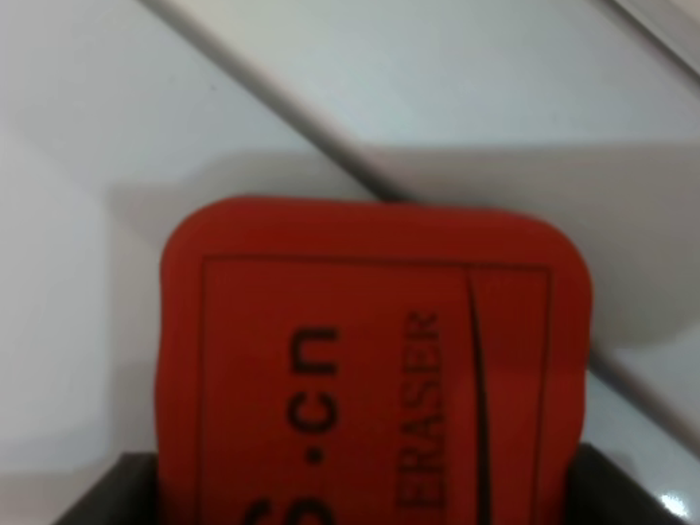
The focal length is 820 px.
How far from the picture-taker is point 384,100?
0.130 meters

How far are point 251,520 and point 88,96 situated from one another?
69mm

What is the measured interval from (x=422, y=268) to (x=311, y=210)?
17 mm

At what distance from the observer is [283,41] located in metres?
0.127

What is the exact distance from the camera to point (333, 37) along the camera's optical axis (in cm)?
12.8

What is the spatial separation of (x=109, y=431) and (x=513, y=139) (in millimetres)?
81

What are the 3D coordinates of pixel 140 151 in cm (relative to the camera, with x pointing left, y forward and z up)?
(3.3, 12.9, 1.7)

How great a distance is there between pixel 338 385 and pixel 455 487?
0.071ft

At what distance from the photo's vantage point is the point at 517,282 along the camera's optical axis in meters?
0.113

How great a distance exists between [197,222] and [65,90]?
35 mm

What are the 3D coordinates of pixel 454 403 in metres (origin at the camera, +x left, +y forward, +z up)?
(-0.014, 0.113, -0.019)

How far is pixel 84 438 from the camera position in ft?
0.444

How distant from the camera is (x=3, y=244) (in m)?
0.131

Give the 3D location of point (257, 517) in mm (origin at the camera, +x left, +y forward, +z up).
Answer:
(13, 113, -35)

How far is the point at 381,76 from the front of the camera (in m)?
0.129

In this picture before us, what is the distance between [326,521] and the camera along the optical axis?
0.371 feet

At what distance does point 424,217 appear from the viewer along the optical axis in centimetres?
11.5

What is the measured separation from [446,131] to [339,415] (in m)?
0.049
